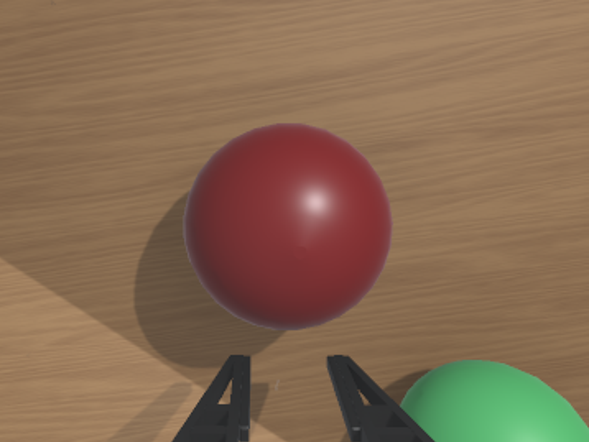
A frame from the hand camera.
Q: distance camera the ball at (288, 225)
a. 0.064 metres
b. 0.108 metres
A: b.
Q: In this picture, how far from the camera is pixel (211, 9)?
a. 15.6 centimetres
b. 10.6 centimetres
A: a.
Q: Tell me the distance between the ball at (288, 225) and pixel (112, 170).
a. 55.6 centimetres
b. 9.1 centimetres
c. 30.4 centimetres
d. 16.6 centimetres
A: b.
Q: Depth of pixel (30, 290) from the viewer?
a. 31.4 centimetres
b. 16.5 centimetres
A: b.
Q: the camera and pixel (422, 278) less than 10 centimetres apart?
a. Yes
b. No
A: b.
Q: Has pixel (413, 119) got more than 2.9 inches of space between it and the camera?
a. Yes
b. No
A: a.
